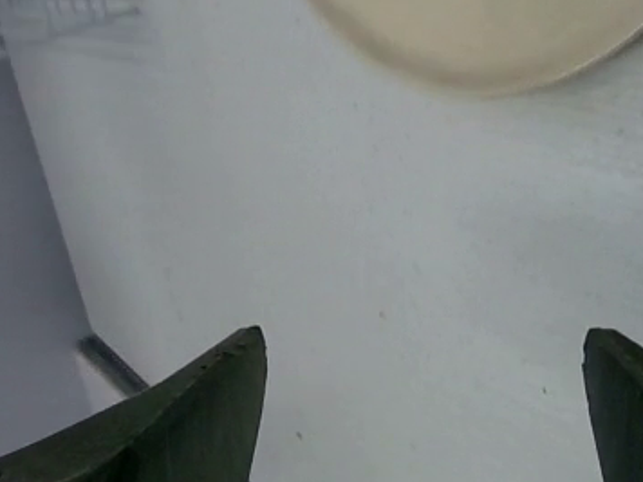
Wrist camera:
How far is the spot at pixel (51, 300) from me, looking through this camera, in mm? A rough figure will do. Just the number. Answer: 791
Any idea how far the spot at pixel (51, 300) is from the spot at pixel (477, 29), in mm? A rough figure will do. Just the number. Answer: 682
Under 200 mm from the camera, the spot at pixel (239, 414)? Answer: Yes
